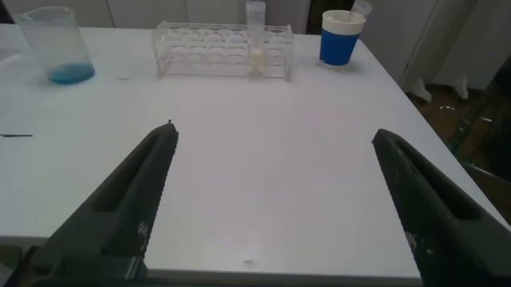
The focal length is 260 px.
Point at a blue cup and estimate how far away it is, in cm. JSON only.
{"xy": [343, 24], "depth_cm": 44.6}
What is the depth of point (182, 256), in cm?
22.4
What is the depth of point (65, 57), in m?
0.41
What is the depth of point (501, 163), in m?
1.21
